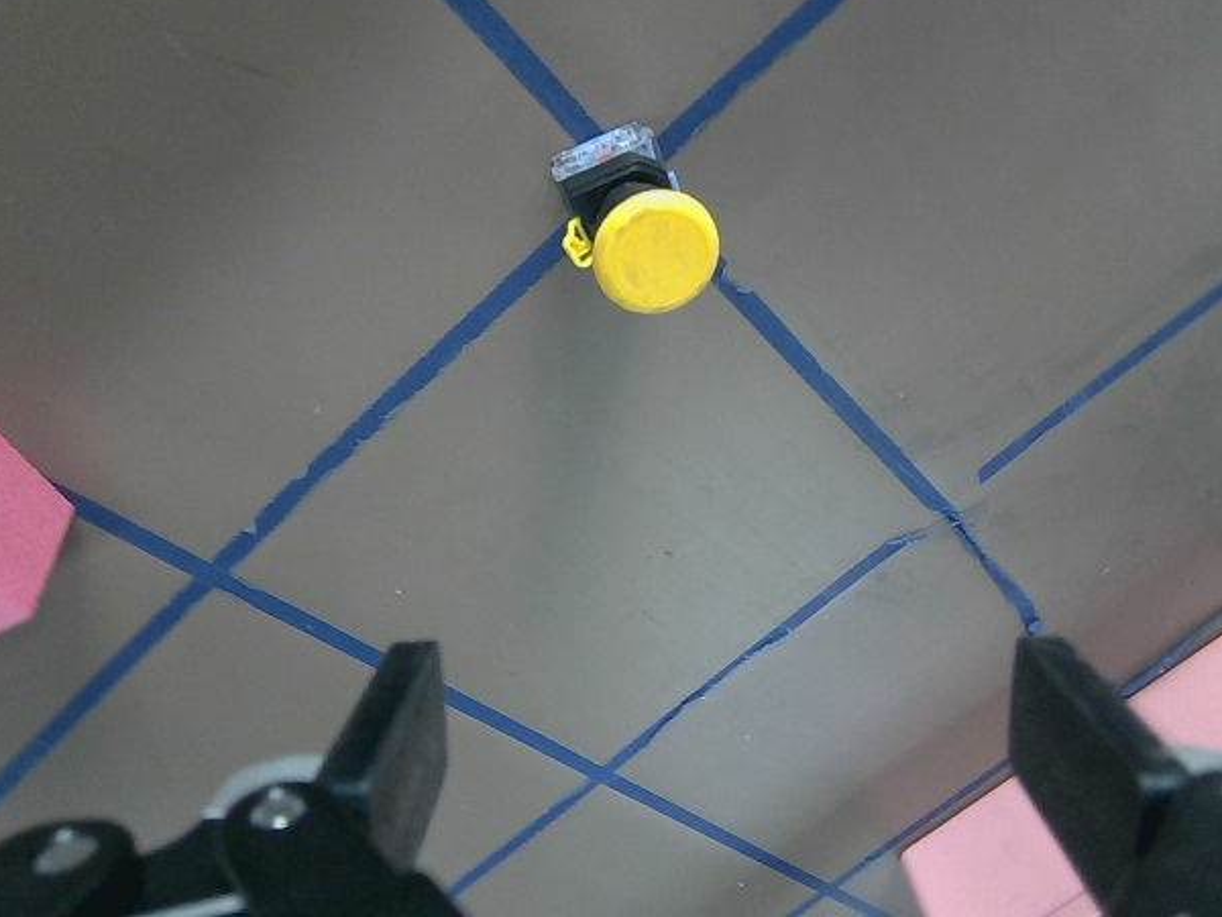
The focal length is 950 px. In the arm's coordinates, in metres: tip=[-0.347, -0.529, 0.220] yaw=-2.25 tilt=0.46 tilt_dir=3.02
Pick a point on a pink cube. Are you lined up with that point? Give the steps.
Pink cube: pixel (31, 514)
Spot straight below the gripper: (539, 197)
Error right in the image ~ -0.192 m
Error up in the image ~ -0.088 m
Image right, in the arm's axes = (cos(yaw), sin(yaw)) = (cos(-2.25), sin(-2.25)) = (-0.628, -0.778)
Image up, in the arm's axes = (-sin(yaw), cos(yaw)) = (0.778, -0.628)
Move = error right * image right + error up * image up = -0.192 * (-0.628, -0.778) + (-0.088) * (0.778, -0.628) = (0.052, 0.205) m
New position = tip + move = (-0.347, -0.529) + (0.052, 0.205) = (-0.295, -0.324) m
Distance to move = sqrt(0.052**2 + 0.205**2) = 0.211 m
Lined up (within 0.02 m)? 0.211 >= 0.02, so no
